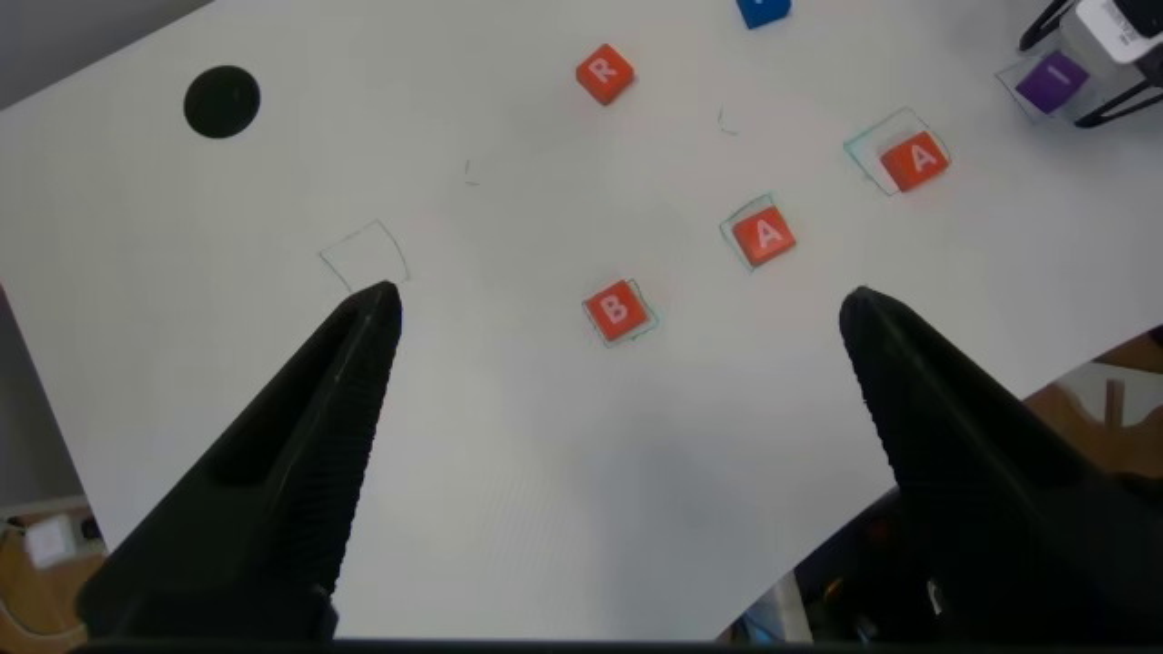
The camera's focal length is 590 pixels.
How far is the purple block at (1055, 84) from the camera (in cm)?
40.2
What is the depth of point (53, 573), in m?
1.103
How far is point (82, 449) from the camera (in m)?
0.404
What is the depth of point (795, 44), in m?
0.426
